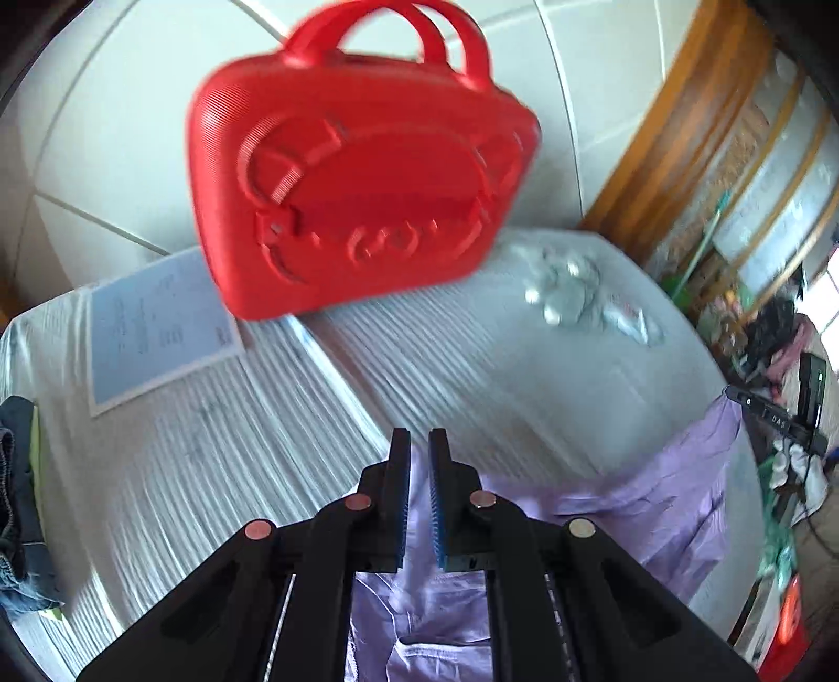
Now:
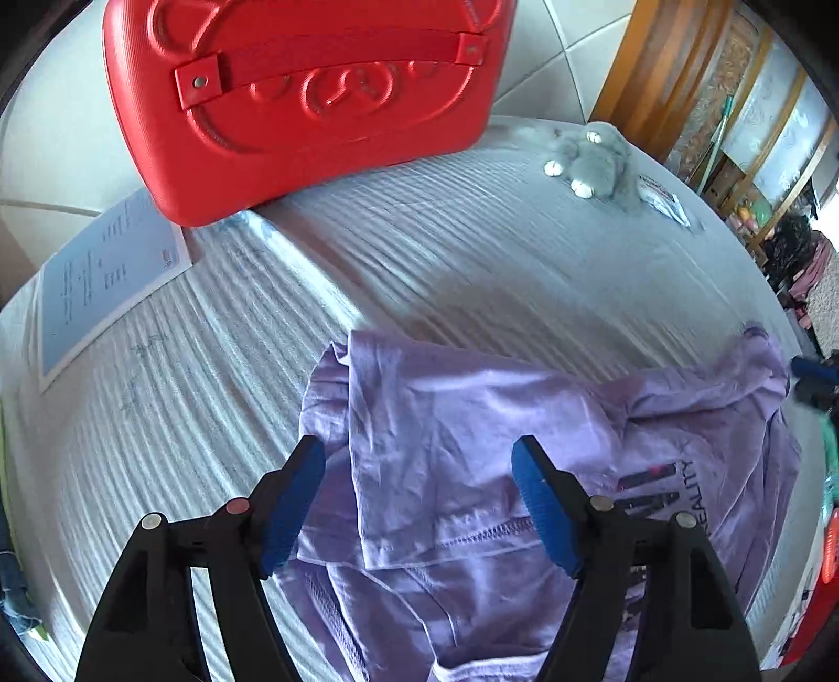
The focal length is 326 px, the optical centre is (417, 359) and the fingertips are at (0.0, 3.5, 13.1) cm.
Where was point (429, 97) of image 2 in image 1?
[442, 247]
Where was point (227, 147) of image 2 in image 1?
[290, 278]
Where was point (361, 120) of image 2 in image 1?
[389, 264]
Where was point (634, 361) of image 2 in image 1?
[557, 473]
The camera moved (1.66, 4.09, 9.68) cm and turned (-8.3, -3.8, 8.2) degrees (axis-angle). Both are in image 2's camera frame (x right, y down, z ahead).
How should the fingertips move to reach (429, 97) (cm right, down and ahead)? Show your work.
Match in image 1: (442, 247)
Lens distortion: too large to triangulate
Depth ≈ 18.3 cm
Right of the camera ≈ 0.9 cm
Down from the camera ≈ -19.5 cm
From the fingertips = (right, down, depth) - fingertips = (0.9, -19.5, 18.3) - (0.0, 3.5, 13.1) = (0.9, -23.0, 5.2) cm
Between the fingers? no
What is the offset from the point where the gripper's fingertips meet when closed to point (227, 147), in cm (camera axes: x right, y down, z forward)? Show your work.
Match in image 1: (290, 278)
Lens distortion: too large to triangulate
Depth ≈ 13.9 cm
Right of the camera ≈ -11.4 cm
Down from the camera ≈ -12.7 cm
From the fingertips = (right, down, depth) - fingertips = (-11.4, -12.7, 13.9) - (0.0, 3.5, 13.1) = (-11.4, -16.2, 0.8) cm
Between the fingers? no
